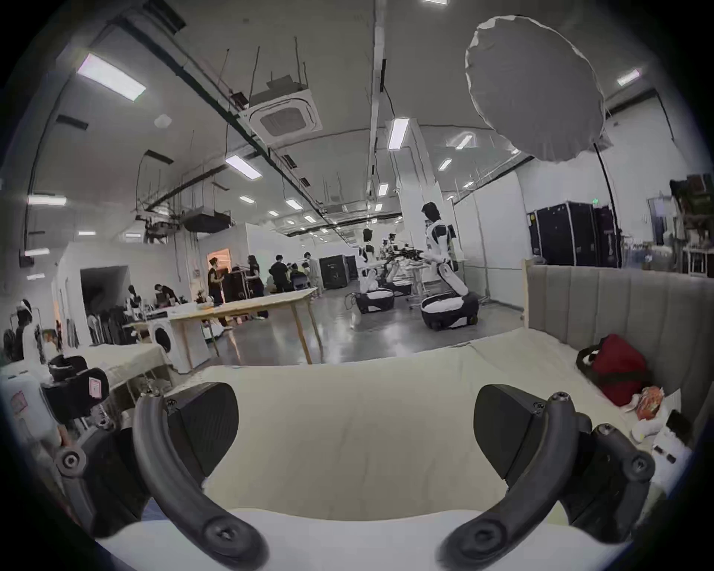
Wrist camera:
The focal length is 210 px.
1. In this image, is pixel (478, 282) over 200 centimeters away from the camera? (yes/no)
Yes.
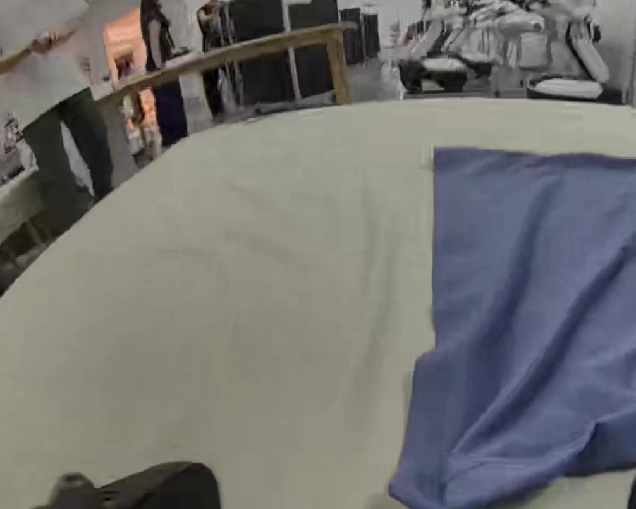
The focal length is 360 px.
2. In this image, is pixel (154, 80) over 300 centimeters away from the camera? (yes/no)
No.
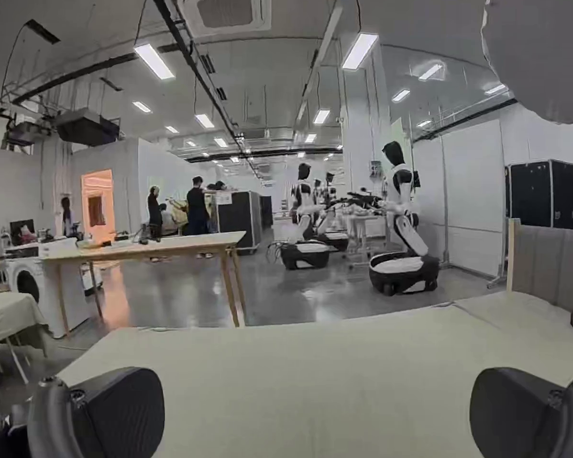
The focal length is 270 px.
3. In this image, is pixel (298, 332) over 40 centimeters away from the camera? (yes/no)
Yes.
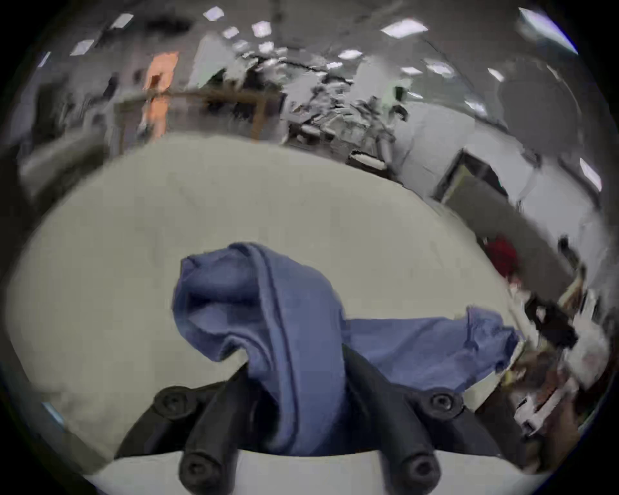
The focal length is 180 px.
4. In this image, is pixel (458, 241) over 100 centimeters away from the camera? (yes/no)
No.
